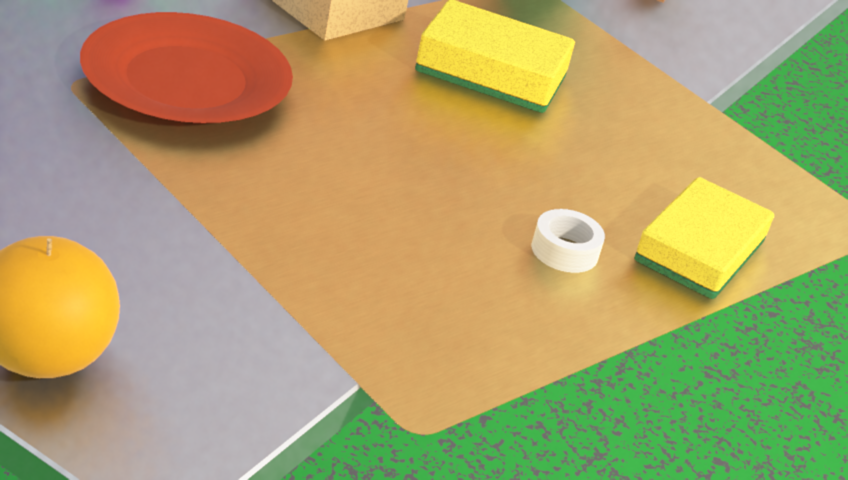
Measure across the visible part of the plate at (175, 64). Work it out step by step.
True size ≈ 15.7 cm
Edges: (81, 49), (291, 84)
Size in the image = √((291 − 81)² + (84 − 49)²) = 213 px
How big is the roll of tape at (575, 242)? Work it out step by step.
True size ≈ 4.6 cm
Edges: (535, 231), (600, 250)
Size in the image = √((600 − 535)² + (250 − 231)²) = 68 px
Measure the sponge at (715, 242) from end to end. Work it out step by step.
True size ≈ 7.0 cm
Edges: (659, 214), (748, 258)
Size in the image = √((748 − 659)² + (258 − 214)²) = 99 px
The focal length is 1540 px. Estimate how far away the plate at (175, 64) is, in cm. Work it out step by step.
Depth = focal length × true size / size in the image = 1540 × 15.7 / 213 = 113.5 cm
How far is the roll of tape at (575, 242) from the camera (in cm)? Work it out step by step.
Depth = focal length × true size / size in the image = 1540 × 4.6 / 68 = 104.2 cm
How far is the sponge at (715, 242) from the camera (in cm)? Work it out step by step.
Depth = focal length × true size / size in the image = 1540 × 7.0 / 99 = 108.9 cm
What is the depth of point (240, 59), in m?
1.19
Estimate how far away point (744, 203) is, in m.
1.11
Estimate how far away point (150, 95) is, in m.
1.12
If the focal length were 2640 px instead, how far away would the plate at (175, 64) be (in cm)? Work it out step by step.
Depth = focal length × true size / size in the image = 2640 × 15.7 / 213 = 194.6 cm
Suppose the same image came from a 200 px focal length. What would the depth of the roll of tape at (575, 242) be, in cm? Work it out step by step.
Depth = focal length × true size / size in the image = 200 × 4.6 / 68 = 13.5 cm
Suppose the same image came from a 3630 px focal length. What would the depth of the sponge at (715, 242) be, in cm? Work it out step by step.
Depth = focal length × true size / size in the image = 3630 × 7.0 / 99 = 256.7 cm
